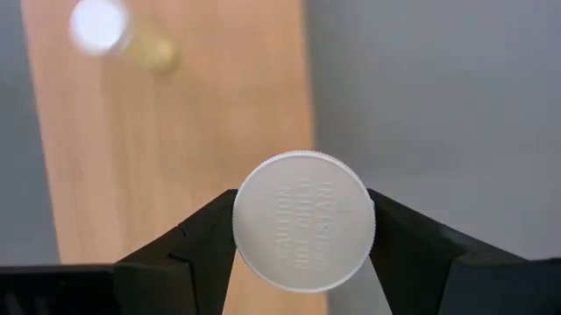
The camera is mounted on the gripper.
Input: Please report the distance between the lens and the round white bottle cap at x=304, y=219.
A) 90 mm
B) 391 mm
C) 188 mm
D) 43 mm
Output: A
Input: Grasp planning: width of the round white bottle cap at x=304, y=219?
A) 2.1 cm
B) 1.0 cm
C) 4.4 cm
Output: C
